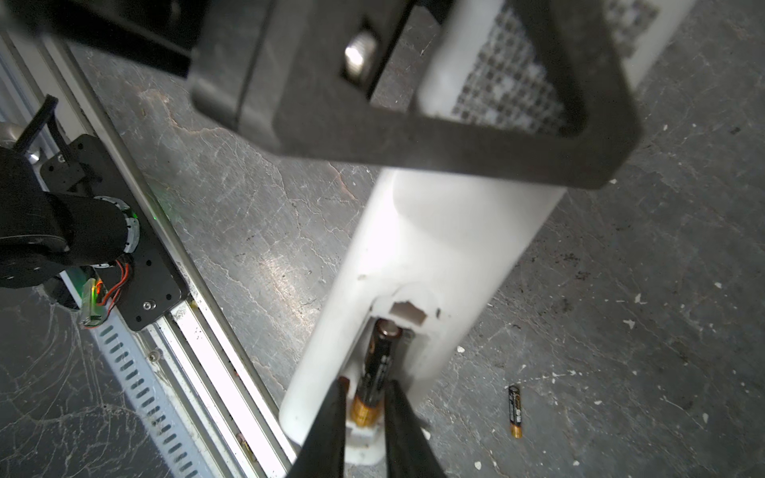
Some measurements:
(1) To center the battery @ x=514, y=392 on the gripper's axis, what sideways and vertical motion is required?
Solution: 15.2 centimeters to the right; 16.4 centimeters down
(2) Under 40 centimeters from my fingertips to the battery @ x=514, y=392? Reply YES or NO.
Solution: YES
